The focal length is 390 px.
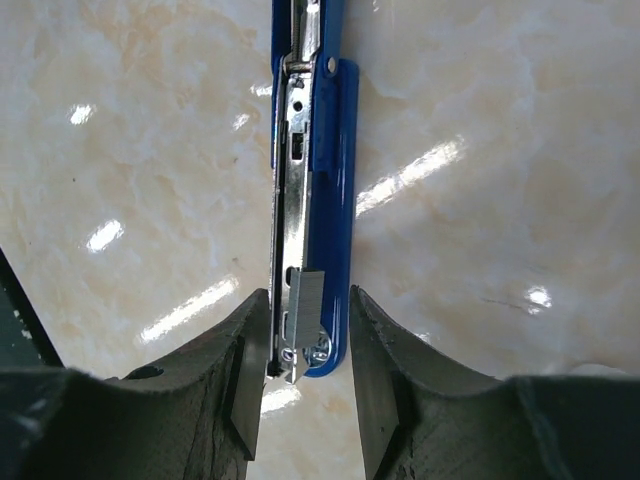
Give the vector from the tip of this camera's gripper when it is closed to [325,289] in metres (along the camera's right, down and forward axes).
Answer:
(0.006, 0.002, 0.038)

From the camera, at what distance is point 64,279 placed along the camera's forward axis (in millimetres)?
282

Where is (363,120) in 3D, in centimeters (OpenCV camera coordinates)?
(1.9, -5.4, 17.3)

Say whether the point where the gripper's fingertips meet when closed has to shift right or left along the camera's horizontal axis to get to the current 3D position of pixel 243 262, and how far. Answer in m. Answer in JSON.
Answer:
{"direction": "left", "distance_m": 0.038}

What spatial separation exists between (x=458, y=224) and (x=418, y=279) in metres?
0.030

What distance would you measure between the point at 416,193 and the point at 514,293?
5.8 centimetres

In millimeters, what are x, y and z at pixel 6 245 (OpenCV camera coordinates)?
(-245, 2, 302)

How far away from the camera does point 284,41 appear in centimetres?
15.5

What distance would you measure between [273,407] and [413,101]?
0.180 metres

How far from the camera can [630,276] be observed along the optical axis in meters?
0.145

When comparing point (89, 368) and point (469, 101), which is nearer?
point (469, 101)

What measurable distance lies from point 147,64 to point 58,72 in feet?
0.245

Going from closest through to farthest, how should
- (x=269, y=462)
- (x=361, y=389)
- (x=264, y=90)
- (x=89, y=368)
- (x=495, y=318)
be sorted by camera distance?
(x=361, y=389) → (x=495, y=318) → (x=264, y=90) → (x=269, y=462) → (x=89, y=368)

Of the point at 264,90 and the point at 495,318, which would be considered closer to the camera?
the point at 495,318

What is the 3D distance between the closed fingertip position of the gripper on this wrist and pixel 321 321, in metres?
0.046

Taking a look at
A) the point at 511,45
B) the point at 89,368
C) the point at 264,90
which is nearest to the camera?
the point at 511,45

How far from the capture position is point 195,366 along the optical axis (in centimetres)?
7.7

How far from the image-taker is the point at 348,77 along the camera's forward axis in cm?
16.3

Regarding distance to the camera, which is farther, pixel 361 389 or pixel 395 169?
pixel 395 169

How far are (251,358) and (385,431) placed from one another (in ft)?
0.135

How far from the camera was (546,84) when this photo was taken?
143mm

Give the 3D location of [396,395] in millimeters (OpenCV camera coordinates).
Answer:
(13, 25, 65)

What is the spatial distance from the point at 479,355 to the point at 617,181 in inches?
3.45

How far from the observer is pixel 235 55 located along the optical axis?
7.53 inches

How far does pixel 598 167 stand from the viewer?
0.466ft

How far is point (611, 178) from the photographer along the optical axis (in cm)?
14.1

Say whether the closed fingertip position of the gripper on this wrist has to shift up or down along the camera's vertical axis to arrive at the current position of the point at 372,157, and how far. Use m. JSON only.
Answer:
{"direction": "up", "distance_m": 0.058}
